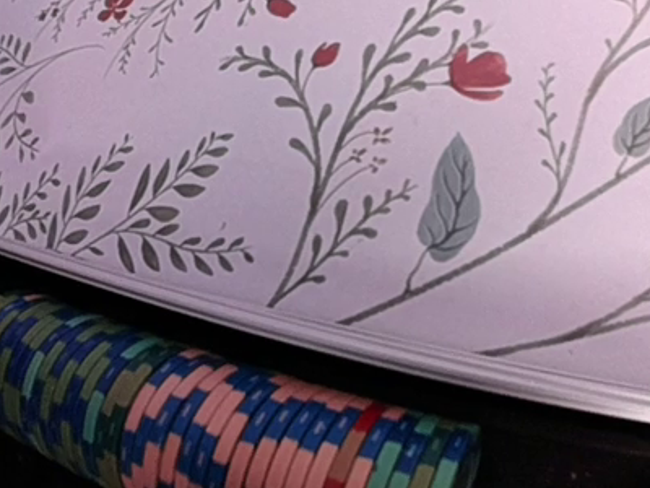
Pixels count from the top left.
is the camera less than 4 inches away from the spot at pixel (114, 52)
No
What's the z-distance of the chip roll near (216, 435) from the camera, in inches? Digits only.
3.8
Where along the depth axis is the spot at pixel (33, 199), counting from the camera, in inches? Digits only.
6.9
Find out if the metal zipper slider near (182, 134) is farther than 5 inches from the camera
Not in view
